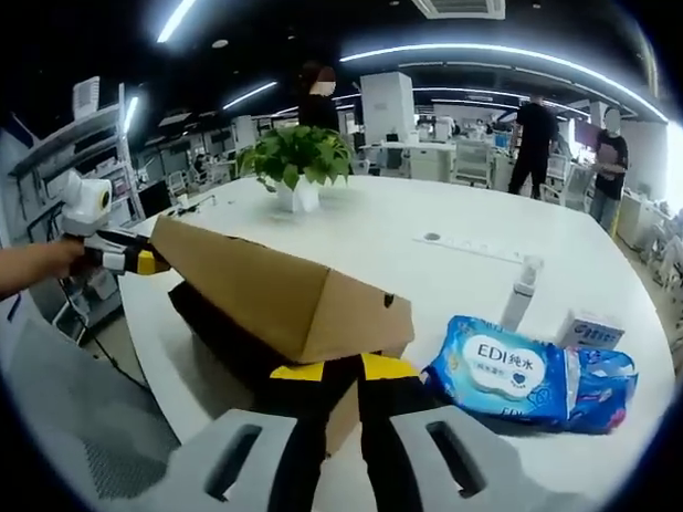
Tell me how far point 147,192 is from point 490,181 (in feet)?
13.300

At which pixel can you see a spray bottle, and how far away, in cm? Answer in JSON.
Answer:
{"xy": [522, 292], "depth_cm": 20.9}

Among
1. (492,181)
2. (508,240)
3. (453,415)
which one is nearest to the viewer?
(453,415)

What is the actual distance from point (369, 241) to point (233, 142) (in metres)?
6.960

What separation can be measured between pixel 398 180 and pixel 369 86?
4.986m

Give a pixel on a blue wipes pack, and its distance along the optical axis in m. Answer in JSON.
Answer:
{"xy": [517, 367], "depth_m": 0.175}

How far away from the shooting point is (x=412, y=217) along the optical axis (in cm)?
63.4

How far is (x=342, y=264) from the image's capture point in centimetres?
45.9

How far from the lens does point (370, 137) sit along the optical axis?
5.040 meters

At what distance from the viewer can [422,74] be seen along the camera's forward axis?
409.3 centimetres

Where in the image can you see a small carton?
(588,328)

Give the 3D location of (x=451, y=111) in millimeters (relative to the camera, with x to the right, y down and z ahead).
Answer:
(2956, -3880, 4864)

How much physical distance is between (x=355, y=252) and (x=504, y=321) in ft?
1.071

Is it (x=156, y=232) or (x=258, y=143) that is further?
(x=258, y=143)

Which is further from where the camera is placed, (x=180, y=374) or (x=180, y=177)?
(x=180, y=177)

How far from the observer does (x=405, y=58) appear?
3.366m

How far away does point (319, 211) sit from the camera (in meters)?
0.750

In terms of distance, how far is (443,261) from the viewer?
1.401 ft

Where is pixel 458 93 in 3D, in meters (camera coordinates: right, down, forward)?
(3.099, -4.302, 4.492)

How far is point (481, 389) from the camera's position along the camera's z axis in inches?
6.65

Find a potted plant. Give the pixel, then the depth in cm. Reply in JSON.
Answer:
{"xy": [296, 163], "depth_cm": 64.3}
